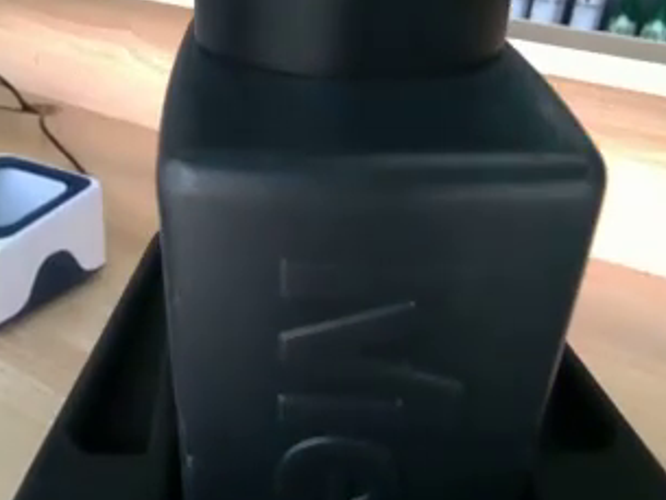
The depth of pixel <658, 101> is 55.9 cm.
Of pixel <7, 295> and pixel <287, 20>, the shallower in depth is pixel <287, 20>.
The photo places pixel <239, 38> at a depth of 6.6 cm.
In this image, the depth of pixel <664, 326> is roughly 52.7 cm.
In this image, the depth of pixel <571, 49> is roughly 48.8 cm.
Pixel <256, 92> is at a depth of 6.2 cm.
